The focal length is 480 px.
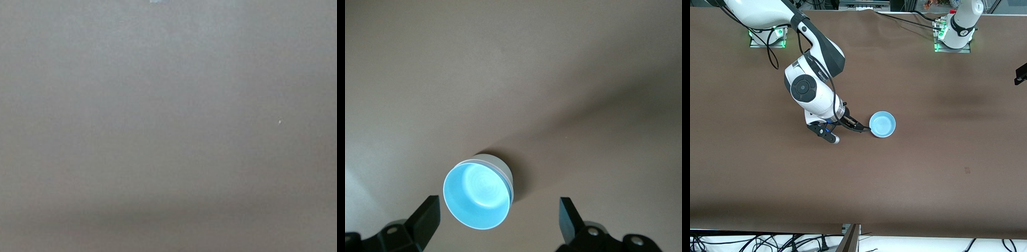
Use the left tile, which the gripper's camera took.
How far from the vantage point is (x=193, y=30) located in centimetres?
56.2

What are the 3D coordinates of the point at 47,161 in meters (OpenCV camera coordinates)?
(-0.146, 0.043, 0.566)

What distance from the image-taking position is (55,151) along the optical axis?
1.856 ft

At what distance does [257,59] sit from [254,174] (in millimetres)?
134

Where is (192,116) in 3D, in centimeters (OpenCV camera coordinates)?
(2.8, -1.0, 56.9)

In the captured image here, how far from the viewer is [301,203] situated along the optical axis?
582 millimetres

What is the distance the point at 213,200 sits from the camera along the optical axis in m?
0.577

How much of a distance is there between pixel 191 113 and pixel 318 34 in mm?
170

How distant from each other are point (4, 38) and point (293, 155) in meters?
0.365

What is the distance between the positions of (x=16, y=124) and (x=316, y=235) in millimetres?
389

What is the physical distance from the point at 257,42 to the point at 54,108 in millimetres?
247

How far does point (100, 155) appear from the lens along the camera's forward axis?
0.568m

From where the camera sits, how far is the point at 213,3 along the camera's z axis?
561 millimetres

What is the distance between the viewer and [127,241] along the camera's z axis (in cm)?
57.7

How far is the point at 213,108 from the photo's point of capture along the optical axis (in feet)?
1.868

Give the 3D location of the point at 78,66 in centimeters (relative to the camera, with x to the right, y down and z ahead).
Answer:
(-10.5, -6.9, 55.9)

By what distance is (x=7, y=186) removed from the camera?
0.566 m

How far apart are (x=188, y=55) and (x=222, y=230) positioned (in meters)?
0.213
